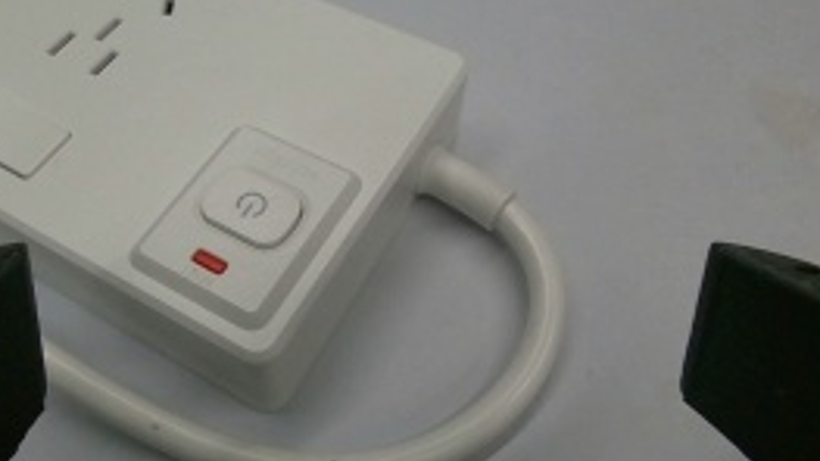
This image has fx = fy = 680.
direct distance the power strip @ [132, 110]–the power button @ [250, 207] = 1.5 inches
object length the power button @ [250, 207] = 0.7 inches
